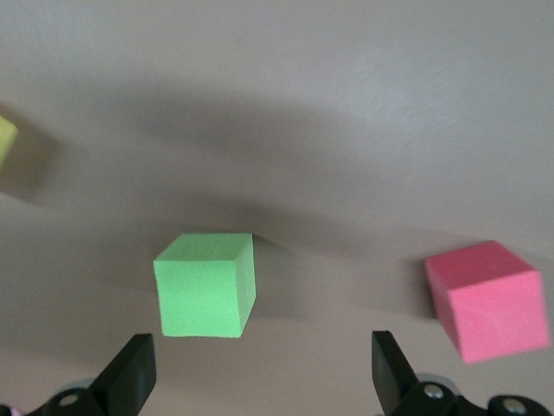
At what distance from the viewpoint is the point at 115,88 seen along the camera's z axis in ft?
0.94

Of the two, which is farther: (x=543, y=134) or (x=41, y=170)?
(x=41, y=170)

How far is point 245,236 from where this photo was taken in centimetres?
30.0

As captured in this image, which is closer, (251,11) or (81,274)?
(251,11)

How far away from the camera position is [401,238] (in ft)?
0.97

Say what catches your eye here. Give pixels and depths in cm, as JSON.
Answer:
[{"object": "green block", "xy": [205, 283], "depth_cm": 25.4}]

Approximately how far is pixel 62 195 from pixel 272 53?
211 mm

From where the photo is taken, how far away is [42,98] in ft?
0.97

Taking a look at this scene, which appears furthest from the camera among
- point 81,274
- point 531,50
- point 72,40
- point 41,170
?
point 81,274

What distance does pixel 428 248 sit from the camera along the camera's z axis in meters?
0.29

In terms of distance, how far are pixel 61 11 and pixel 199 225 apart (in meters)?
0.19

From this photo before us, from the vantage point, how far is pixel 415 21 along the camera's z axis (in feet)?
0.83

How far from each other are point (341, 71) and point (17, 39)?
0.25 m

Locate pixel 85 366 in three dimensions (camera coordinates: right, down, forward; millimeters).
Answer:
(-183, 152, 359)

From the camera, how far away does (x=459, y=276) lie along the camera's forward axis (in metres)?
0.26

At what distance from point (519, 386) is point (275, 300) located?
0.23 metres

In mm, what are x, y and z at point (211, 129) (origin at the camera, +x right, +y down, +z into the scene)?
(-51, -61, 288)

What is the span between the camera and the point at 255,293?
31.4 cm
